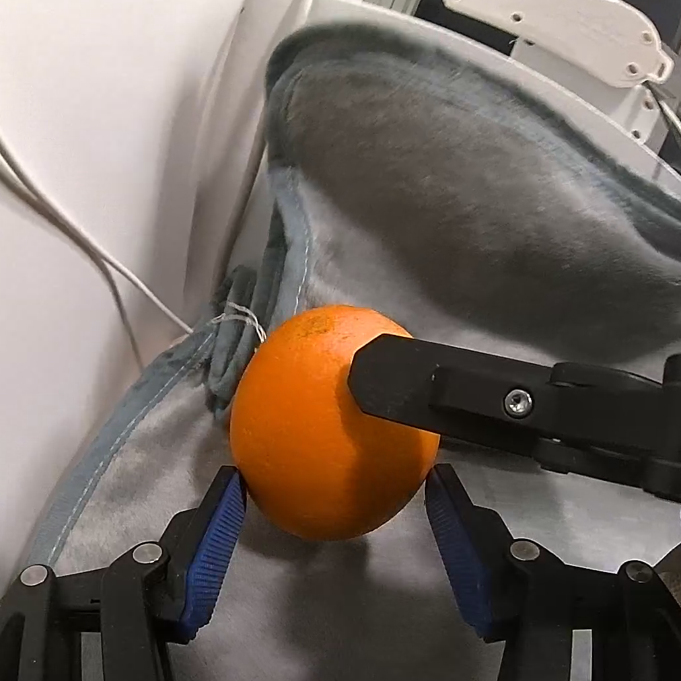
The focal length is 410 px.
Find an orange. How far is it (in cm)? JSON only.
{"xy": [327, 470], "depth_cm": 10.2}
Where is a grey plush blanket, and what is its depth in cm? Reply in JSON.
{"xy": [434, 199], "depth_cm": 16.1}
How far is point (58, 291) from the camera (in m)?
0.103
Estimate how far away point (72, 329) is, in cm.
11.9
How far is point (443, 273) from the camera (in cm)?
18.1
